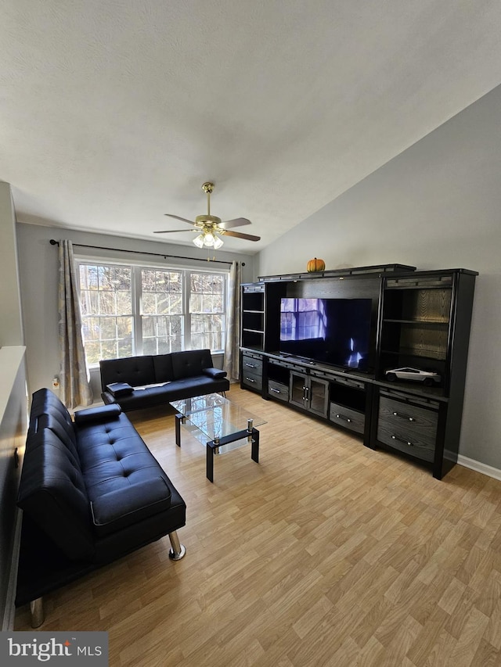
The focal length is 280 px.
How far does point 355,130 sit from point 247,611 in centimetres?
353

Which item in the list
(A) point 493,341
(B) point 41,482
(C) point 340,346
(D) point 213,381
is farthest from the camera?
(D) point 213,381

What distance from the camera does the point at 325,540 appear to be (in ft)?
5.99

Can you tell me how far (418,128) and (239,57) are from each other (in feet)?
6.26

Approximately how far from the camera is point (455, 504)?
7.11ft

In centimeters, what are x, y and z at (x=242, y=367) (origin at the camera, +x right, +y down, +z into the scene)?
(-14, 59, 494)

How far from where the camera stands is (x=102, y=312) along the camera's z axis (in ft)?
13.1

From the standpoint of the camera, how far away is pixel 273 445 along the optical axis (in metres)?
3.01

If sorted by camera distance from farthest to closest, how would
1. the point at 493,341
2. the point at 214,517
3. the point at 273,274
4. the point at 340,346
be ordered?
the point at 273,274
the point at 340,346
the point at 493,341
the point at 214,517

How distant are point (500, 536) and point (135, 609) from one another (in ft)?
7.58

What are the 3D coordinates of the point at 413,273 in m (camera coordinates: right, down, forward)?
(1.49, -0.55, 2.56)

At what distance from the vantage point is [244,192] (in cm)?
321

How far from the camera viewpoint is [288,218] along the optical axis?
13.3ft

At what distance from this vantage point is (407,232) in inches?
120

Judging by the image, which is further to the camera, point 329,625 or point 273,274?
point 273,274

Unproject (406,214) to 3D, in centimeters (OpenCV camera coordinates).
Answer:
(169, -129, 304)

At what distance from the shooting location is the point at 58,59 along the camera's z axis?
1604 millimetres

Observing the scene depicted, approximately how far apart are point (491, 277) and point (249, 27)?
2646 mm

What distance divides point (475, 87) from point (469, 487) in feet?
10.9

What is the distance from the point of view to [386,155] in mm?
2996

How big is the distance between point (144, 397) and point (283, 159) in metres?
3.07
